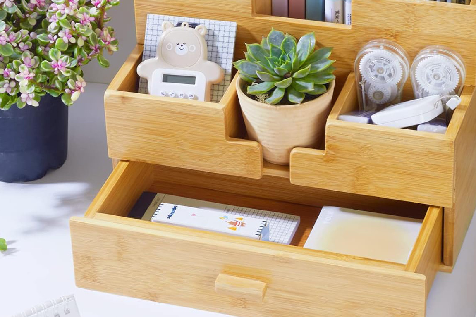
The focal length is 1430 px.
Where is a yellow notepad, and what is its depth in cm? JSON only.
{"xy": [364, 234], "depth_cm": 126.1}
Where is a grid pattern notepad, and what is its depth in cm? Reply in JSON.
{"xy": [272, 218], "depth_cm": 131.3}
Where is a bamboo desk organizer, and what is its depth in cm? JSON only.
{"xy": [300, 184], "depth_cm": 127.2}
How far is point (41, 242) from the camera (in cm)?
131.9
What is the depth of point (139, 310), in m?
1.244
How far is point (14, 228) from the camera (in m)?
1.339
